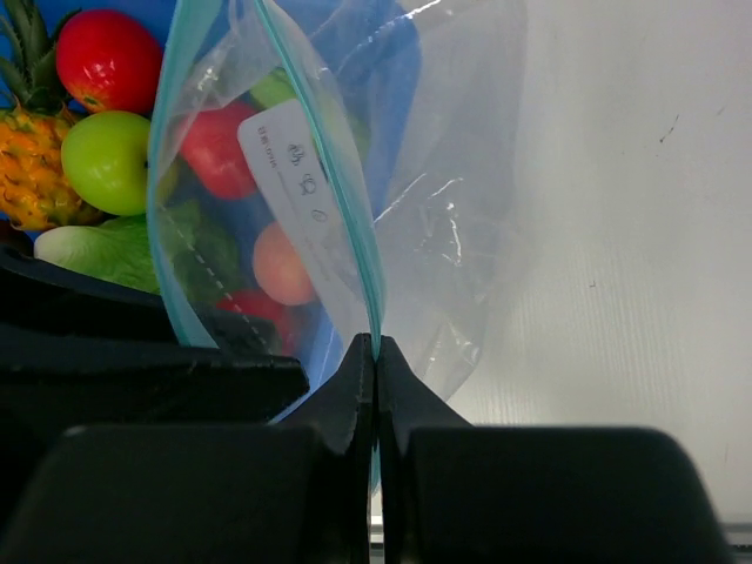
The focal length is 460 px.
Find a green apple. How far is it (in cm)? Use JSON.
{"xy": [106, 147], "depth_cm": 33.5}
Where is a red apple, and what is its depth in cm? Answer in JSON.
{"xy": [108, 61], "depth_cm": 35.5}
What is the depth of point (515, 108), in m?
0.376
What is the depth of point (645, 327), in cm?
36.1
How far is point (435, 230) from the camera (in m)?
0.394
